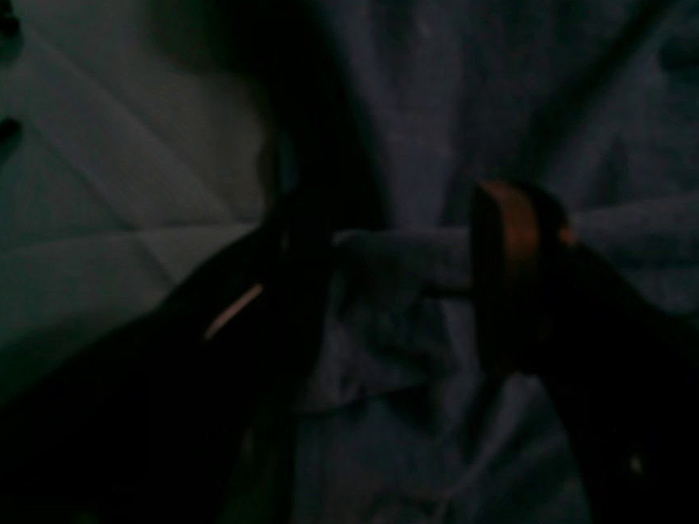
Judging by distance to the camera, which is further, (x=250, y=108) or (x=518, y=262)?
(x=250, y=108)

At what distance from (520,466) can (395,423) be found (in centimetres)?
4.9

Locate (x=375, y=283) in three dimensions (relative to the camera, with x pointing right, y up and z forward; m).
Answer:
(0.010, -0.008, 0.162)

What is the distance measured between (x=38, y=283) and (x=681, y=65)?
0.26 meters

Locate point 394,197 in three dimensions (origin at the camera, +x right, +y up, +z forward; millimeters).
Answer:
(17, 24, 165)

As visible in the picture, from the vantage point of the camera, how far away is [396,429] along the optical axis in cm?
16.6

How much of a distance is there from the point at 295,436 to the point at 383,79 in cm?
13.9

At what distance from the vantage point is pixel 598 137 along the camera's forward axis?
0.16 metres

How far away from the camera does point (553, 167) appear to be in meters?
0.16

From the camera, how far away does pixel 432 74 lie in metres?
0.17

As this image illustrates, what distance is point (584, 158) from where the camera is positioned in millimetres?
158

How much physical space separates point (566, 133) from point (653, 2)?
0.06 metres

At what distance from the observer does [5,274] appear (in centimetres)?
18.3

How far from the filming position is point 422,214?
0.538 ft

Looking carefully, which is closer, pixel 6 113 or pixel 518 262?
pixel 518 262

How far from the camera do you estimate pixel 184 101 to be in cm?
17.7

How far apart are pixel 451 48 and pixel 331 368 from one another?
0.429 ft

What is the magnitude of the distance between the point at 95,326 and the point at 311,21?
138mm

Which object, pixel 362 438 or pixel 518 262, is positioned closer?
pixel 518 262

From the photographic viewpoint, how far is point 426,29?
0.17 m

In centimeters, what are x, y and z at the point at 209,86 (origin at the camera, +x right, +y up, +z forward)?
(-5.2, 6.6, 17.6)
